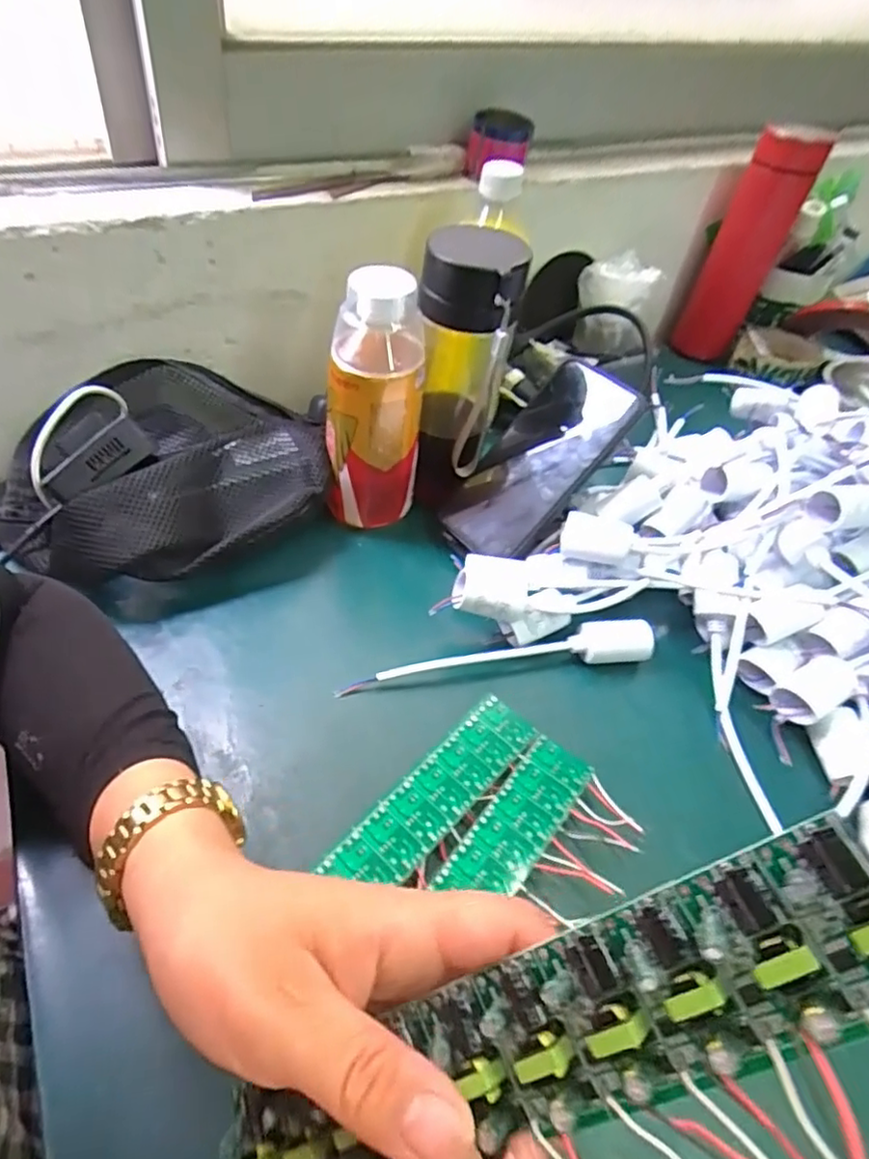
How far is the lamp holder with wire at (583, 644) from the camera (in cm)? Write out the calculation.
Endpoints: (343, 690), (652, 653)
True size ≈ 21.0 cm
Size in pixels = √((652 - 343)² + (690 - 653)²) = 311 px
Focal length ≈ 630 px
Depth = focal length × true size / size in pixels = 630 × 21.0 / 311 = 42.5 cm
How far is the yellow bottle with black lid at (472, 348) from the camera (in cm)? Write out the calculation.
Endpoints: (484, 226), (427, 508)
True size ≈ 21.4 cm
Size in pixels = √((484 - 427)² + (508 - 226)²) = 288 px
Depth = focal length × true size / size in pixels = 630 × 21.4 / 288 = 46.8 cm
